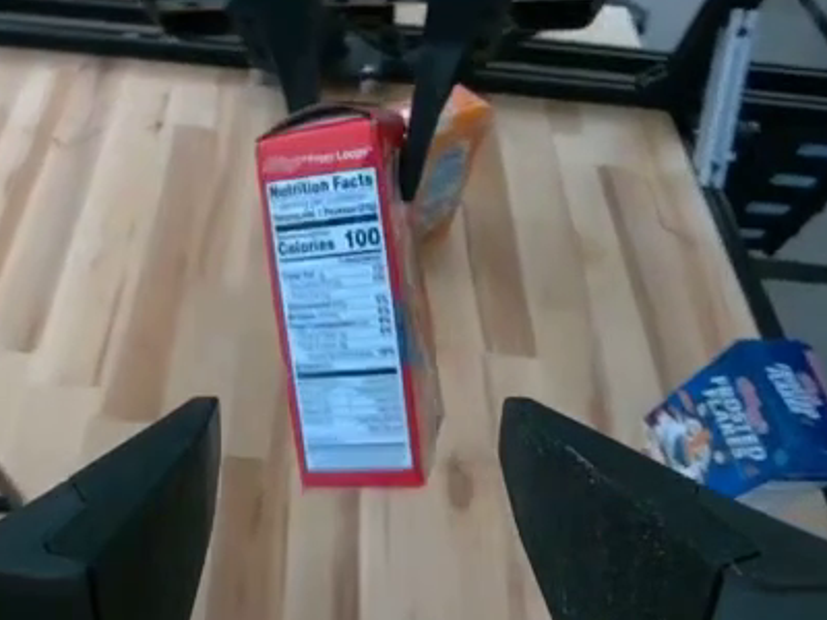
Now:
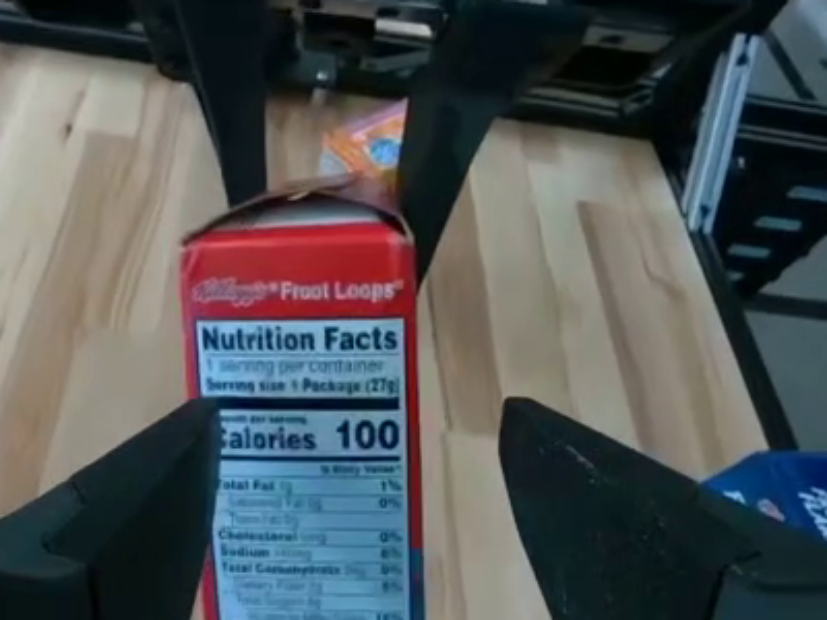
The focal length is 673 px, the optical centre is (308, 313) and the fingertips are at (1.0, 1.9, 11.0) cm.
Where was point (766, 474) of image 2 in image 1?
[744, 358]
